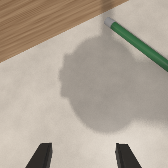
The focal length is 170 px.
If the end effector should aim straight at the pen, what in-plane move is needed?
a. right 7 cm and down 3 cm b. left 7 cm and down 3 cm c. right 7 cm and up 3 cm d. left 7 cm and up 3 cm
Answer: c.
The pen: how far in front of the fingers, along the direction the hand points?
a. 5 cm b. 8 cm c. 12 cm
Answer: c.
